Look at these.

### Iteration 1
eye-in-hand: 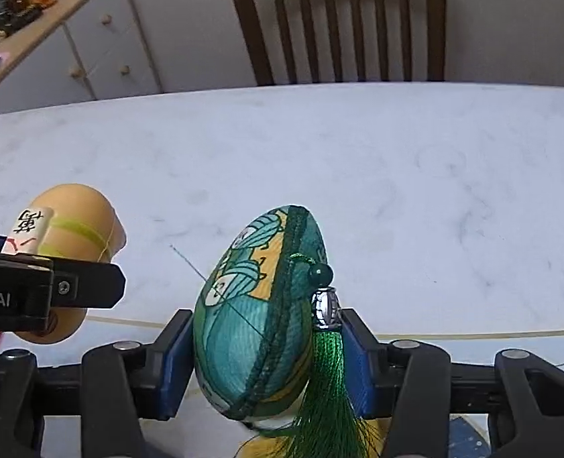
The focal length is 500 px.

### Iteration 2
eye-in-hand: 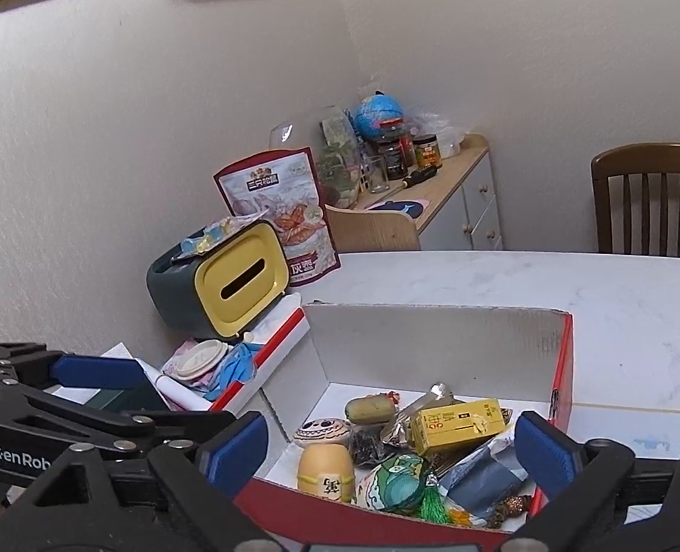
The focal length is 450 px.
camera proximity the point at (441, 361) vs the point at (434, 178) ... The point at (441, 361)
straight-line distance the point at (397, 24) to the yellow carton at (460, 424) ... 116.9 cm
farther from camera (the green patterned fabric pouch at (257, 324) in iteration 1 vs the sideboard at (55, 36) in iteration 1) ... The sideboard
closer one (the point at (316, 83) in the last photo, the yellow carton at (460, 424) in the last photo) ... The yellow carton at (460, 424) in the last photo
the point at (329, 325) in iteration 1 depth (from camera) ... 12.6 cm
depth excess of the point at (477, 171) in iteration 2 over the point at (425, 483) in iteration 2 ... 82.4 cm
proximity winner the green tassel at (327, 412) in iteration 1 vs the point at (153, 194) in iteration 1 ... The green tassel at (327, 412) in iteration 1
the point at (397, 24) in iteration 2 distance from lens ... 114.6 cm
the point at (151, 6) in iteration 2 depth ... 68.3 cm
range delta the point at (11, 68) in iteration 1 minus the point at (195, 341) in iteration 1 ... 59.6 cm
